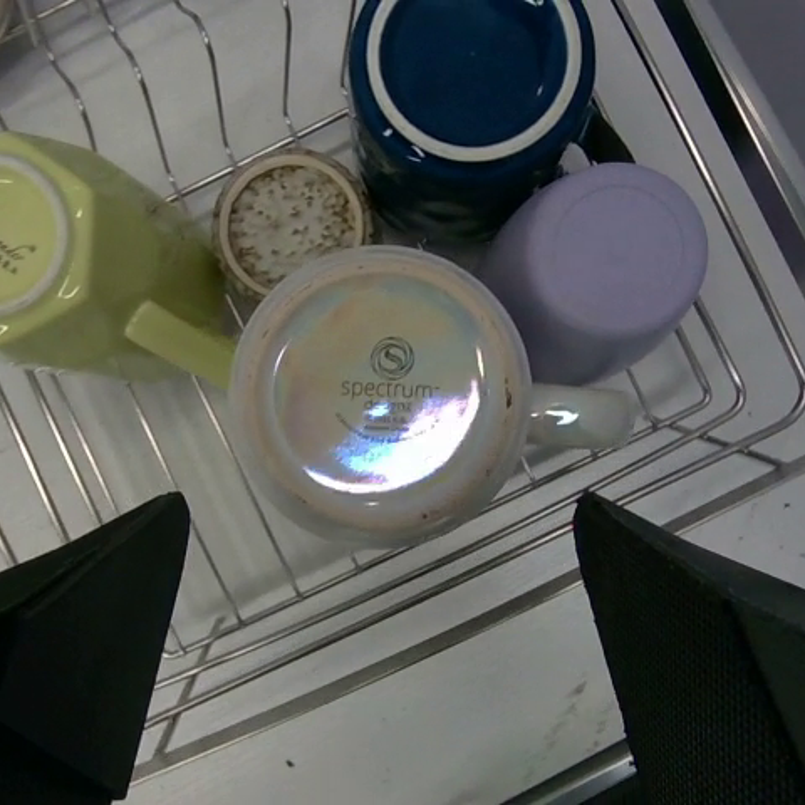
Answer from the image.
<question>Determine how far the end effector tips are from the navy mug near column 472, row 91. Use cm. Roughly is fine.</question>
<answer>My estimate: 14 cm.</answer>
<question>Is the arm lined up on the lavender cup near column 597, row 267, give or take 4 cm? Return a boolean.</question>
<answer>False</answer>
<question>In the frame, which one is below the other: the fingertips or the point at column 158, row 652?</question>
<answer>In the frame, the point at column 158, row 652 is below the fingertips.</answer>
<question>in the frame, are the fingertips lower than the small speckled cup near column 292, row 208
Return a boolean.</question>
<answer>True.</answer>
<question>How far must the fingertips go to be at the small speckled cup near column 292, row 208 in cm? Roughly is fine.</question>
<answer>15 cm from the fingertips.</answer>
